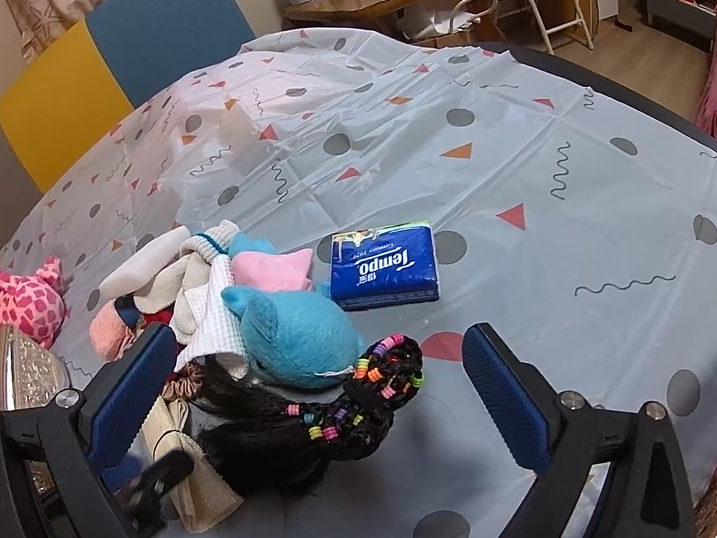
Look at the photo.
How far back from the lens is the black braided hairpiece?
a. 5 cm b. 9 cm c. 3 cm d. 17 cm
d.

distance from camera to the blue plush?
a. 31 cm b. 10 cm c. 18 cm d. 6 cm
c.

Determine whether the blue Tempo tissue pack is wider than 10 cm.
a. No b. Yes
a.

Which is closer to where the photo was taken from, the colour-block chair or the blue Tempo tissue pack?
a. the blue Tempo tissue pack b. the colour-block chair
a.

How far is the blue plush at [298, 330] away from the blue Tempo tissue pack at [384, 268]?
a. 4 cm b. 8 cm
b.

camera to the patterned tablecloth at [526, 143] distance pls
a. 28 cm b. 61 cm
a.

